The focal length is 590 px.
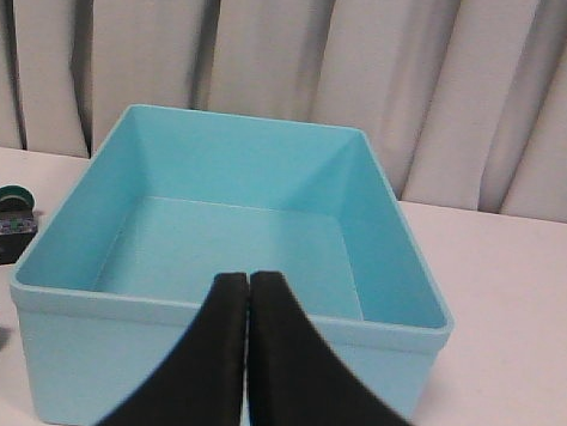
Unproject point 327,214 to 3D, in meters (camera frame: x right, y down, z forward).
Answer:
(0.045, 0.002, 0.621)

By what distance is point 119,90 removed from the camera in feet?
2.101

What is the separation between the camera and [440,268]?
0.582 metres

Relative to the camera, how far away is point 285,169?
0.600m

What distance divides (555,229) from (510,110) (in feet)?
0.495

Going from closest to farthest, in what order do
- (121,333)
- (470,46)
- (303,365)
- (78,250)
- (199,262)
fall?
1. (303,365)
2. (121,333)
3. (78,250)
4. (199,262)
5. (470,46)

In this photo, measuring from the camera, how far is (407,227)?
41.3 centimetres

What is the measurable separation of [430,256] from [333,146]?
144 mm

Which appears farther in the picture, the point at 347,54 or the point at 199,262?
the point at 347,54

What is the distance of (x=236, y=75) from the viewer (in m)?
0.622

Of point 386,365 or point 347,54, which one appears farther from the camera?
point 347,54

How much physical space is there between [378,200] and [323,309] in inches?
3.89

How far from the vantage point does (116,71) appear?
62.8 cm

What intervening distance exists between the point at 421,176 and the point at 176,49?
30.9 centimetres

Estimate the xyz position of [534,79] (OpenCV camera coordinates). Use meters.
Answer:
(0.263, -0.141, 0.634)

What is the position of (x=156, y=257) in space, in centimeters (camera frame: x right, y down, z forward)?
(-11.1, 3.9, 51.3)

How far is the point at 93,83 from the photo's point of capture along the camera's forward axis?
64.1 centimetres

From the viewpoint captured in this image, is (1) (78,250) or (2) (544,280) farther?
(2) (544,280)

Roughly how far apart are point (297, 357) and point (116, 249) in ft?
1.496

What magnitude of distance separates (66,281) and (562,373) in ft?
1.233

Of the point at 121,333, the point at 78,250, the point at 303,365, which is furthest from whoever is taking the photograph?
the point at 78,250

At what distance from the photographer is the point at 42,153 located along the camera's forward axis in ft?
2.185

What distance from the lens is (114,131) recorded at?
0.494m
